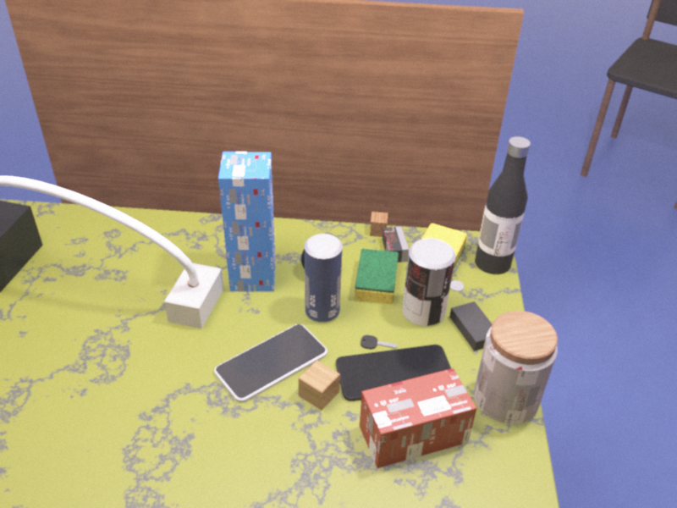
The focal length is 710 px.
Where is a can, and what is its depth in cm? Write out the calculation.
Location: (427, 281)
Edge pixels: (423, 325), (433, 239)
Size in pixels = √((433 − 423)² + (325 − 239)²) = 87 px
Physical size ≈ 13.1 cm
Distance from the camera = focal length × physical size ÷ size in pixels = 710 × 13.1 ÷ 87 = 106.9 cm
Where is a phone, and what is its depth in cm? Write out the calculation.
Location: (388, 367)
Edge pixels: (340, 380), (445, 354)
Size in pixels = √((445 − 340)² + (380 − 354)²) = 108 px
Physical size ≈ 15.6 cm
Distance from the camera = focal length × physical size ÷ size in pixels = 710 × 15.6 ÷ 108 = 102.6 cm
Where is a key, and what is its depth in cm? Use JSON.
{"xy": [373, 343], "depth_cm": 102.0}
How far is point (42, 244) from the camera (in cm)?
116.8
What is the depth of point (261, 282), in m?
1.09
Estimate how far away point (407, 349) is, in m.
1.01
